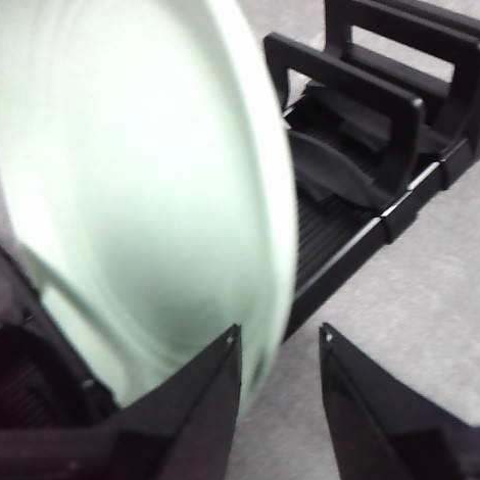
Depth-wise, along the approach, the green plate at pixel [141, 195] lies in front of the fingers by 7 cm.
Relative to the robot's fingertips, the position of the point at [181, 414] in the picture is lower.
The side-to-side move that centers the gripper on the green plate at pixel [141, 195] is 6 cm to the left.
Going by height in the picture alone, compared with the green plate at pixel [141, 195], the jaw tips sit lower.
